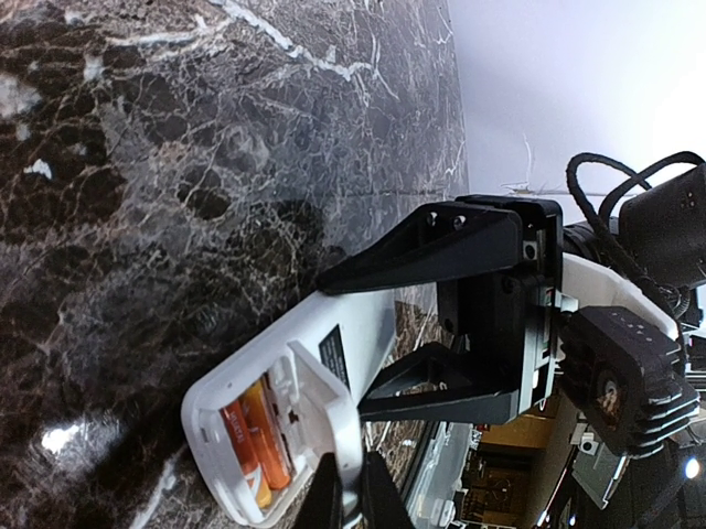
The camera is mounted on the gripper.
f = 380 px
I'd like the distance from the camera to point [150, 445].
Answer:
0.081 meters
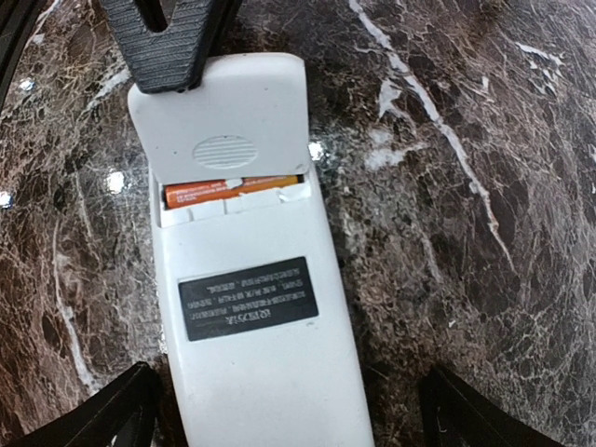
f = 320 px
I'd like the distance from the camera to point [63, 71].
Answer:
0.126 meters
